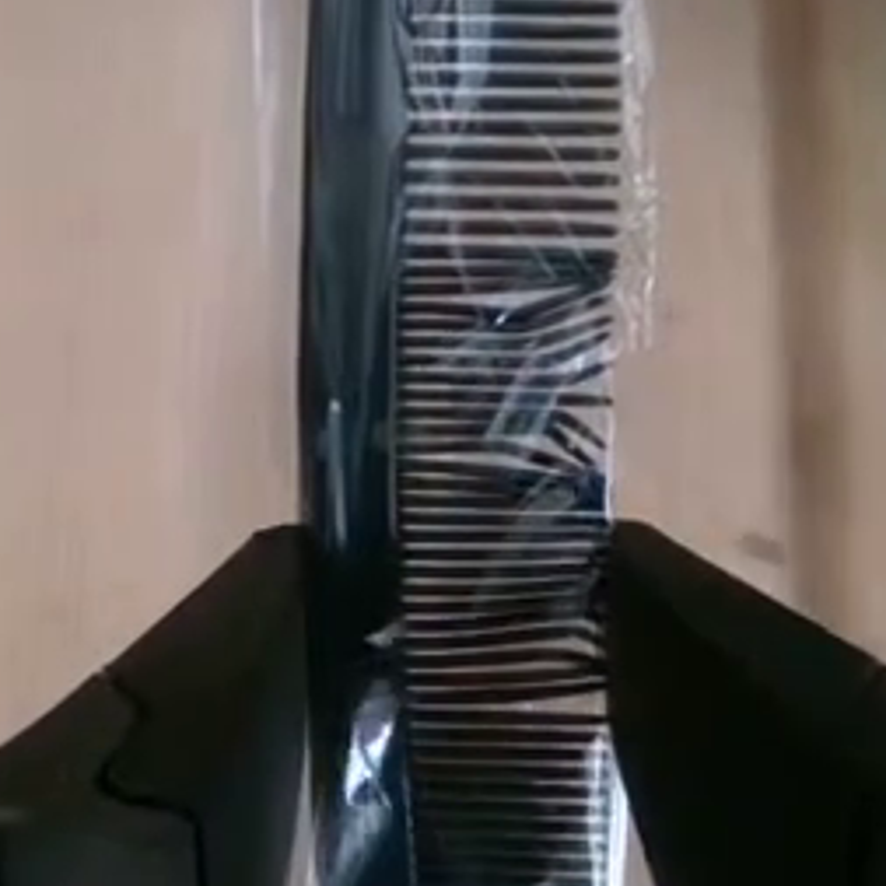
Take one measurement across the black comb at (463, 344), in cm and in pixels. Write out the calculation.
Real span ~ 2.8 cm
Endpoints: (302, 344), (621, 344)
Span in pixels = 621 - 302 = 319 px
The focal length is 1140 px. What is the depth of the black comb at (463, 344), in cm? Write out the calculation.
Depth = focal length * real span / span in pixels = 1140 * 2.8 / 319 = 10.0 cm
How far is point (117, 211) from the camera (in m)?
0.24
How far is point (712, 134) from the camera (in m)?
0.27
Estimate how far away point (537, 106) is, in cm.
9.9
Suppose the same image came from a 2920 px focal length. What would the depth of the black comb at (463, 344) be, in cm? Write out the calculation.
Depth = focal length * real span / span in pixels = 2920 * 2.8 / 319 = 25.6 cm
